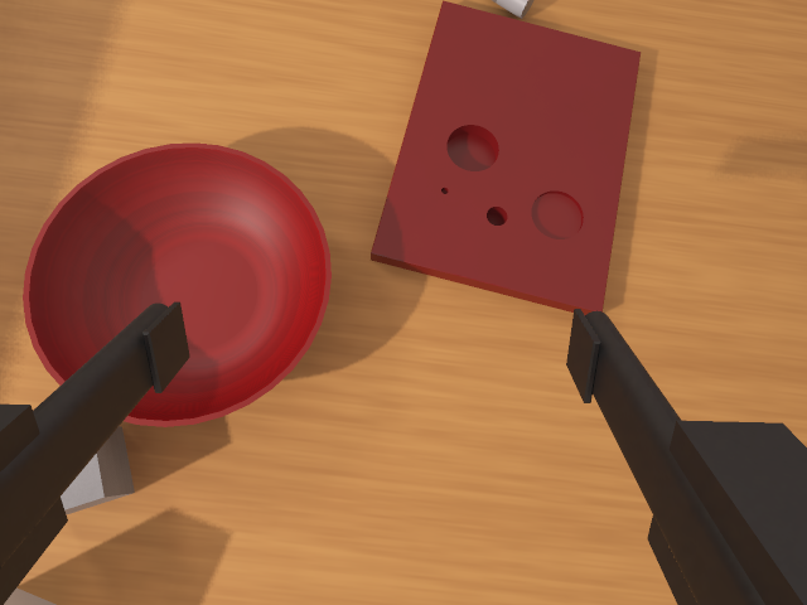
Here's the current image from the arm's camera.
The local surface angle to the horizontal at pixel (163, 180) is 51°.
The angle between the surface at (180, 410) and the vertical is 32°.
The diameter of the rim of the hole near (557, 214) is 3 cm.
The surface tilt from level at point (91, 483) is 0°.
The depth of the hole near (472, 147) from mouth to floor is 1 cm.
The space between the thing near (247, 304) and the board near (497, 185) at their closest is 4 cm.
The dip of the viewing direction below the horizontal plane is 74°.
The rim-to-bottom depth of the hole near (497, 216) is 1 cm.
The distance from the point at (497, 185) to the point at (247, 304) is 18 cm.
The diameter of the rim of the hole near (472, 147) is 4 cm.
